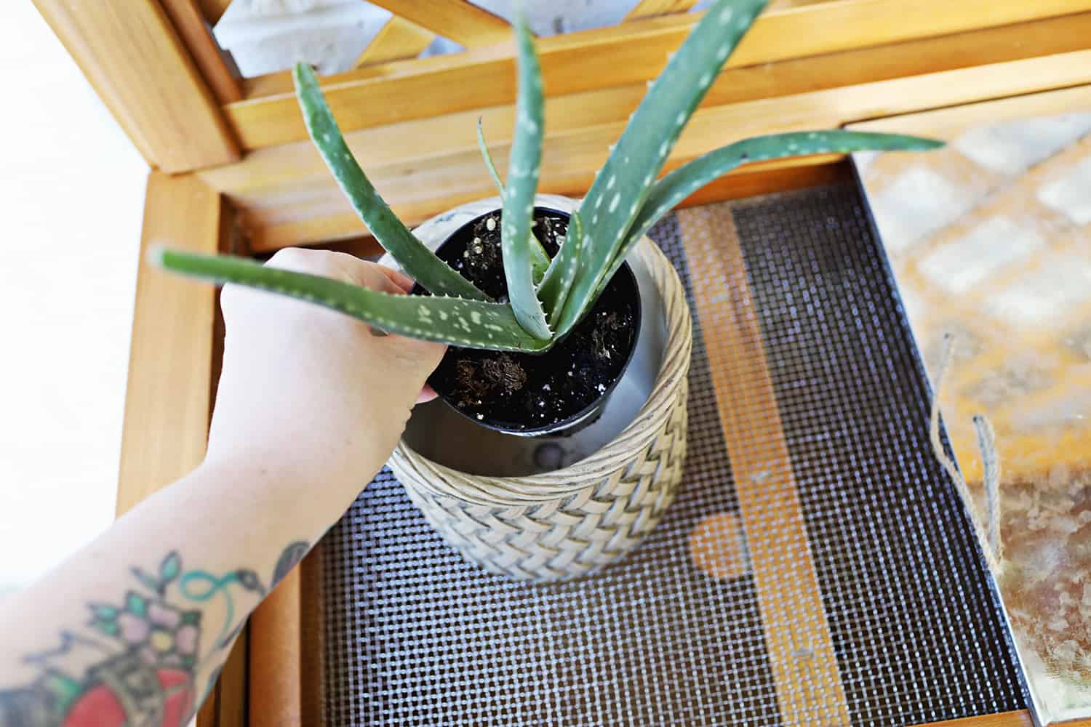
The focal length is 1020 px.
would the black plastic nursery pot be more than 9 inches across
no
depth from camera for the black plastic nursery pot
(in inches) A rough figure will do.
20
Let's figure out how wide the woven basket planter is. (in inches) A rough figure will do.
6
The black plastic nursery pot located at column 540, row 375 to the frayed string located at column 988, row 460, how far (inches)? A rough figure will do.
11
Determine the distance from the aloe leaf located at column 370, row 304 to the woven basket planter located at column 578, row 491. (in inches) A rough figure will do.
7
